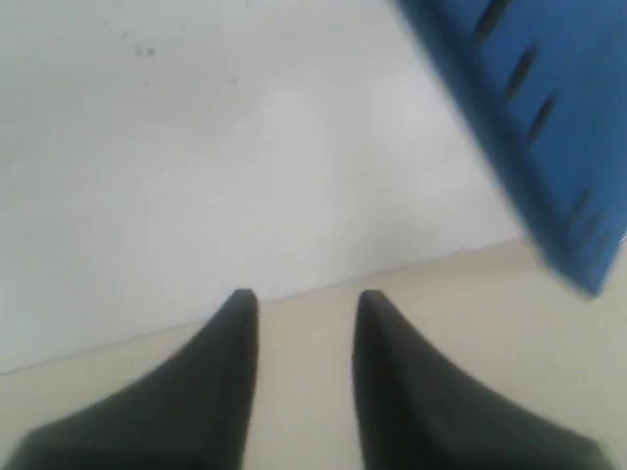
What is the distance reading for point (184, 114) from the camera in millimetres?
446

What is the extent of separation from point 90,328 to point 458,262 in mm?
450

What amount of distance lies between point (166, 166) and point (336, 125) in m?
0.173

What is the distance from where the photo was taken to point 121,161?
452mm

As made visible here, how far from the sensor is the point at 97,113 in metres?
0.424

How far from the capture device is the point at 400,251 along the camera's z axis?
607 mm

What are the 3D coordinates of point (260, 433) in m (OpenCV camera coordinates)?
(-0.048, 0.206, 0.455)

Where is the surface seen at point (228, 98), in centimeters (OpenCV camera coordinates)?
(-7.7, -10.7, 44.9)

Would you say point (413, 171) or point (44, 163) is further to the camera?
point (413, 171)

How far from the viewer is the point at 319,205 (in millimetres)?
536

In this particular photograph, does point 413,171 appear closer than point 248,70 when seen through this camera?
No

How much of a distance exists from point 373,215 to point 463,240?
0.141 meters

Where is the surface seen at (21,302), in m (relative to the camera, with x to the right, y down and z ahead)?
(-0.300, 0.092, 0.503)

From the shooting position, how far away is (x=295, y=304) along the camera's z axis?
59.7 cm

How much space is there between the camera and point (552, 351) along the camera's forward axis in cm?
48.7

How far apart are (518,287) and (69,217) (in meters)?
0.494

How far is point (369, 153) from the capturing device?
0.518 meters

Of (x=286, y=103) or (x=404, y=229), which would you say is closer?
(x=286, y=103)

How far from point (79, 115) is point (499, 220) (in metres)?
0.492

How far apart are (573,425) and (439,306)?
0.178 m

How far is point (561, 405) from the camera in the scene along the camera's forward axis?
1.424ft
